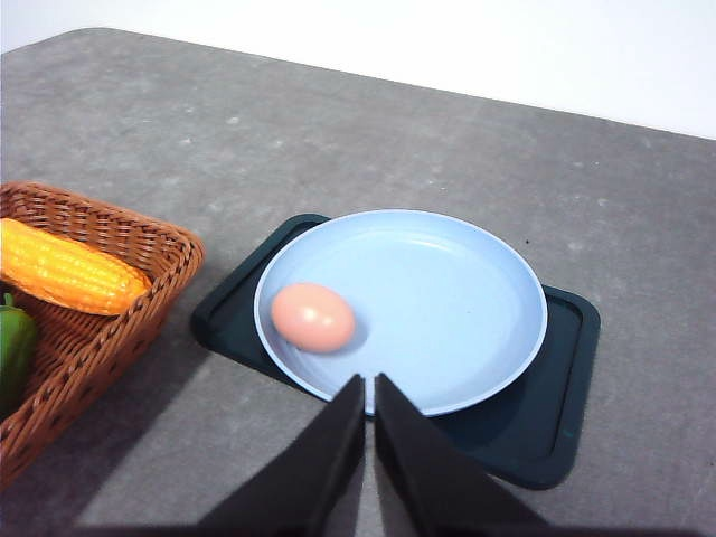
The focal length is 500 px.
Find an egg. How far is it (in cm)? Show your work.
Position in the image: (311, 316)
Edges: (274, 298), (351, 336)
Size in pixels = sqrt((351 - 274)**2 + (336 - 298)**2) = 86 px
Actual size ~ 5.6 cm
Depth = focal length * actual size / size in pixels = 500 * 5.6 / 86 = 32.6 cm
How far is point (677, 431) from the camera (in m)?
0.314
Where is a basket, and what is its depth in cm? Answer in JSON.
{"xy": [85, 349], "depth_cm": 27.1}
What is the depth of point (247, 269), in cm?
40.1
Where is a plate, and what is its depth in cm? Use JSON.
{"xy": [449, 304], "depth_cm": 37.2}
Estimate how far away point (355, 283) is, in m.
0.387
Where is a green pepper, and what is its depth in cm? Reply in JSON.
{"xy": [18, 329], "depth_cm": 30.5}
